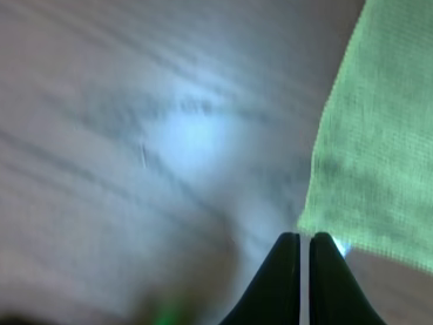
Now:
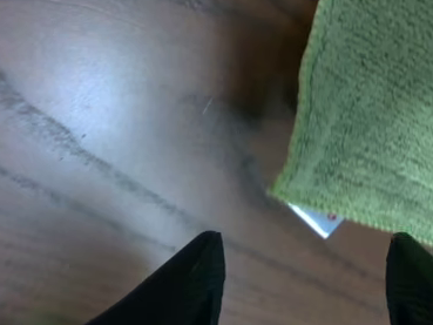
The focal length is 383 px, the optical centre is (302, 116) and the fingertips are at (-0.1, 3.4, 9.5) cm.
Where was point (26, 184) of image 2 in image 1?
[163, 216]
